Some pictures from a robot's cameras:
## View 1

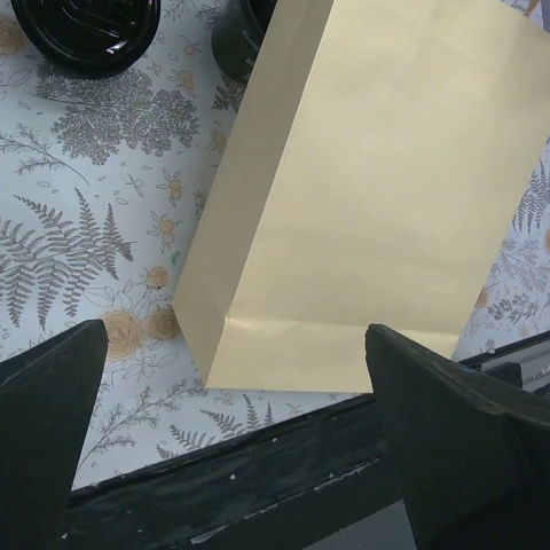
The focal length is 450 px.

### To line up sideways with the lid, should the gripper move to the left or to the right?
Left

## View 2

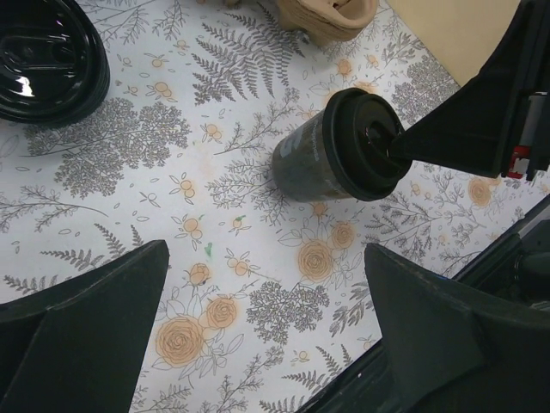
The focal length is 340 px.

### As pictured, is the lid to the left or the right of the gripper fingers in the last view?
Right

